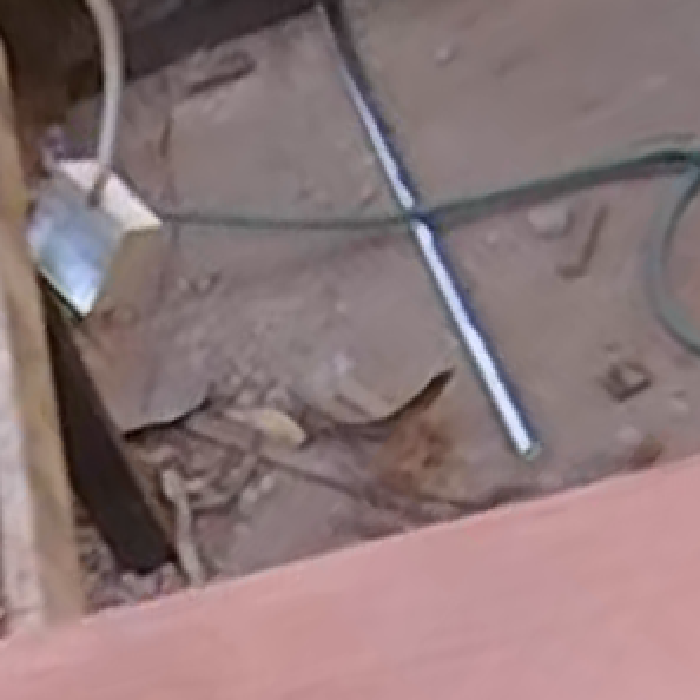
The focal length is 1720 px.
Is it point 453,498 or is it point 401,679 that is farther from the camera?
point 453,498

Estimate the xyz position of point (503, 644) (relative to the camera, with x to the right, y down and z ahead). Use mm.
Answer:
(52, 101, 585)

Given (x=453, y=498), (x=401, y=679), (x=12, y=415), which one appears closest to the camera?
(x=401, y=679)

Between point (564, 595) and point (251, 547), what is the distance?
113.1 cm

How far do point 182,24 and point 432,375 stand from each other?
761 mm

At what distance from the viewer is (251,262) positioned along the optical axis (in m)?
1.928

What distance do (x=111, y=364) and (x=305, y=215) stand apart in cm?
28.7

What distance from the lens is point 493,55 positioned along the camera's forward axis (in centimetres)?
203.5

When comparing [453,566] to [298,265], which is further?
[298,265]

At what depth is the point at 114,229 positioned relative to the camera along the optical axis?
1384mm

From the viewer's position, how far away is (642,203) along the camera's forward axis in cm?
186.6

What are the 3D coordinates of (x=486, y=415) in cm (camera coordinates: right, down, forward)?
(13.9, 6.7, 174.2)

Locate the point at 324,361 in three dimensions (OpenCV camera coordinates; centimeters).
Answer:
(-2.7, 1.3, 184.0)

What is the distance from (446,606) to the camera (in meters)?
0.601

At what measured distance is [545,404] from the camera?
1760 mm

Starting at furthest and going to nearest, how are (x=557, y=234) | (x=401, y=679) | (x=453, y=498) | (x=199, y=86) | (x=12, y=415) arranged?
(x=199, y=86) > (x=557, y=234) > (x=453, y=498) > (x=12, y=415) > (x=401, y=679)

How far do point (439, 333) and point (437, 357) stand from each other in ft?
0.100

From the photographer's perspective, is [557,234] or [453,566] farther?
[557,234]

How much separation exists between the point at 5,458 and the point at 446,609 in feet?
1.770

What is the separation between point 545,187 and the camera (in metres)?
1.929

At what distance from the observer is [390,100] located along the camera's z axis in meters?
2.137

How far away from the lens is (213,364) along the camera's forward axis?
1.861 metres

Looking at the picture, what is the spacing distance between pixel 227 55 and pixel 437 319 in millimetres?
477
